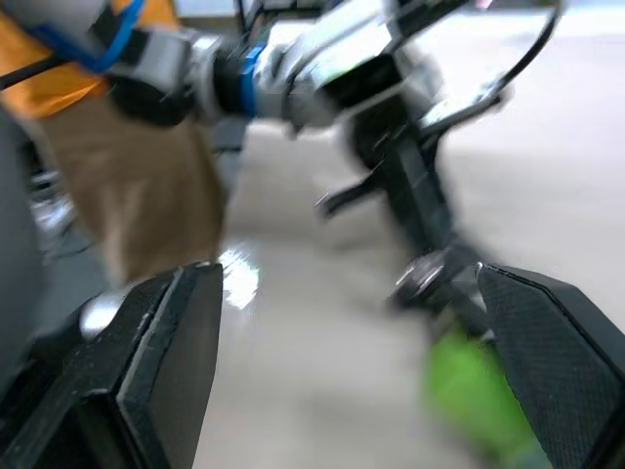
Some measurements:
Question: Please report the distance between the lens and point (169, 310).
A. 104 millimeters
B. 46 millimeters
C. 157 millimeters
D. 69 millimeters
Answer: D. 69 millimeters

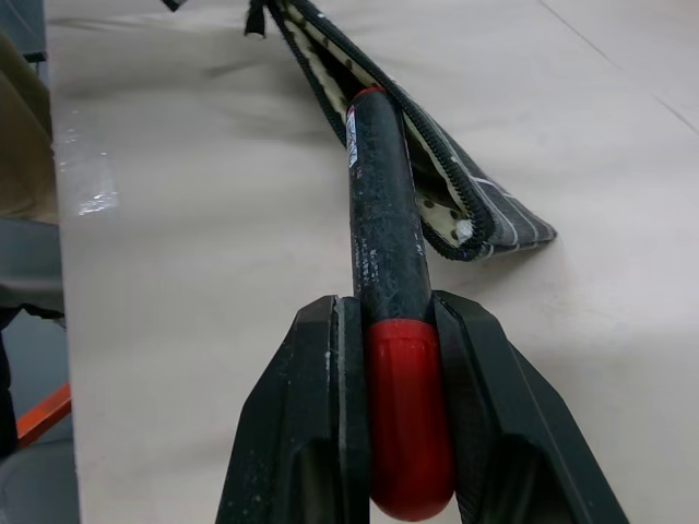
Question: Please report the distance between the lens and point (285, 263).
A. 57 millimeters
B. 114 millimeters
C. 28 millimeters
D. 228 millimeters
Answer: D. 228 millimeters

